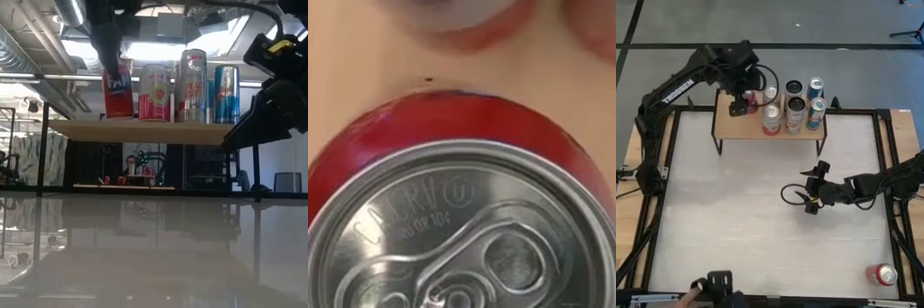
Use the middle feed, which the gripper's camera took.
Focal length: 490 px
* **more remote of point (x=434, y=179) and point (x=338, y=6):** point (x=338, y=6)
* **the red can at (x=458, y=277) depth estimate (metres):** 0.08
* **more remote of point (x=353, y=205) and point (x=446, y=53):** point (x=446, y=53)
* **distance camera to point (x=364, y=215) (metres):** 0.08
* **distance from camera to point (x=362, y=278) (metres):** 0.08
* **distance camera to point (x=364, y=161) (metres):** 0.08
